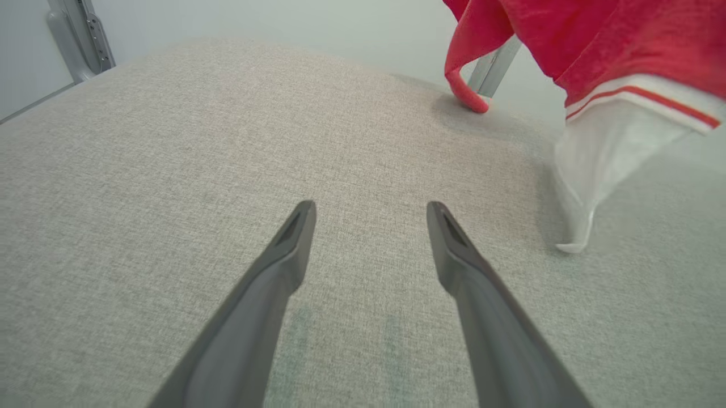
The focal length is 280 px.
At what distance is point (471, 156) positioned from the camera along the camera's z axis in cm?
26.5

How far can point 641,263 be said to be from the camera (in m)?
0.211

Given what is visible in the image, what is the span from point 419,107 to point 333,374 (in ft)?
0.905

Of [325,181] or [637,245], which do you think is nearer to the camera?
[325,181]

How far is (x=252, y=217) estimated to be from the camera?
172 mm

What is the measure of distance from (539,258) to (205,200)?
0.757ft

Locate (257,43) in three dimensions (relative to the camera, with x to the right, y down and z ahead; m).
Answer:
(-0.150, -0.210, 0.382)

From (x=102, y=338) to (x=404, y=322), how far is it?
14.5 centimetres

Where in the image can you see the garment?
(612,34)

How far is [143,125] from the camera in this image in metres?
0.211

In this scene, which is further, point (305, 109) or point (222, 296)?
point (305, 109)

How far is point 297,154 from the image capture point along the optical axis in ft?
0.712

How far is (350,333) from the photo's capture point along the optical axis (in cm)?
14.1

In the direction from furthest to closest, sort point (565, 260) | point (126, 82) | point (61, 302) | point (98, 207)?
point (126, 82), point (565, 260), point (98, 207), point (61, 302)

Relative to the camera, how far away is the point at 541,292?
0.178m

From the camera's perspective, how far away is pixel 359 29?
640mm

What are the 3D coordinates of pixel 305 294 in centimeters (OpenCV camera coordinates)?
(-3.2, 5.5, 14.9)

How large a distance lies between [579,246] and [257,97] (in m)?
0.308
